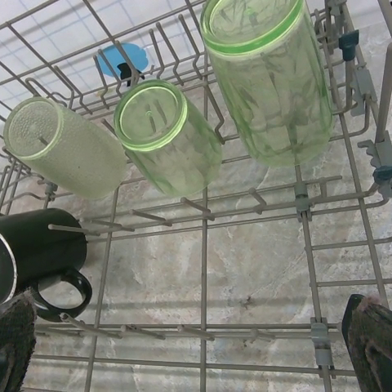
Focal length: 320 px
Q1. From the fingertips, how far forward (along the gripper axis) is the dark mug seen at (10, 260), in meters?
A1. Approx. 0.142m.

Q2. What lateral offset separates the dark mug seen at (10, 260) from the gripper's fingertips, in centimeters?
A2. It's 14.5cm left.

